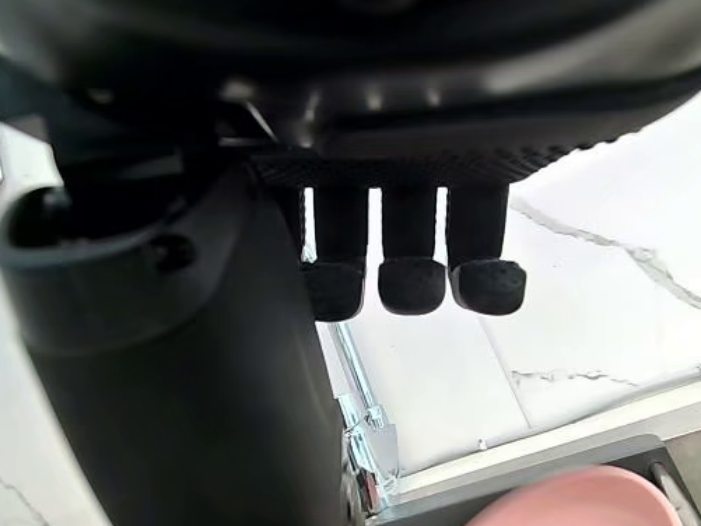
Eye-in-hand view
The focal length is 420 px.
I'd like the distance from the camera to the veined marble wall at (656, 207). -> It's 37.1 centimeters away.
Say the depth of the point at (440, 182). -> Somewhere near 9.6 centimeters.
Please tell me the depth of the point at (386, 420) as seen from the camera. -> Depth: 45.7 centimeters.
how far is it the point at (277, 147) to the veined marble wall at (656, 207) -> My estimate is 42.3 centimeters.
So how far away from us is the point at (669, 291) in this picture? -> 35.6 centimeters.
